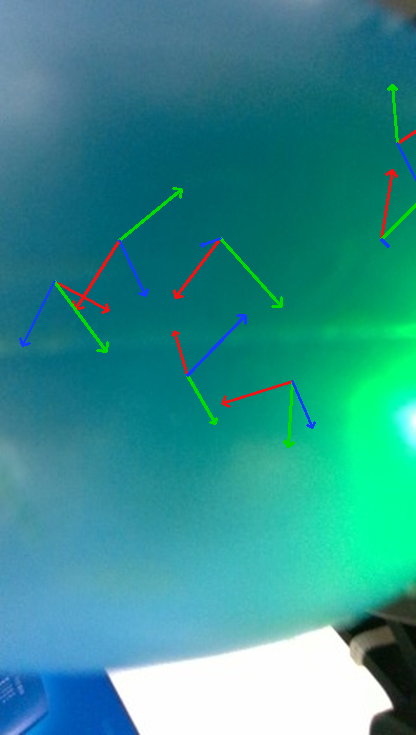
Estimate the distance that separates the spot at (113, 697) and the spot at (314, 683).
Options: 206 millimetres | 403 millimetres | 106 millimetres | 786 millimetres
206 millimetres
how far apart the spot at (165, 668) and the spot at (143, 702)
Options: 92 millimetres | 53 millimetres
53 millimetres
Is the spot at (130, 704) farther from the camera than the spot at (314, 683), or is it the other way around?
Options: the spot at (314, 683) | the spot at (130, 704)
the spot at (130, 704)
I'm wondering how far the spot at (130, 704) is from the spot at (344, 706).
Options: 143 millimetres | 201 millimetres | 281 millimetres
201 millimetres
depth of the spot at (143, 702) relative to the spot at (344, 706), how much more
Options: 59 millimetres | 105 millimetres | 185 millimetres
105 millimetres
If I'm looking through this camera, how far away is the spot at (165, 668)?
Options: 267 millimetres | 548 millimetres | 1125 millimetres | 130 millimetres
267 millimetres
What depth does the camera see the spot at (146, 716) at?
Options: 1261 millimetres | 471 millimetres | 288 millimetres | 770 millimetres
288 millimetres
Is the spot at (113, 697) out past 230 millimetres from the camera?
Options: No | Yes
Yes
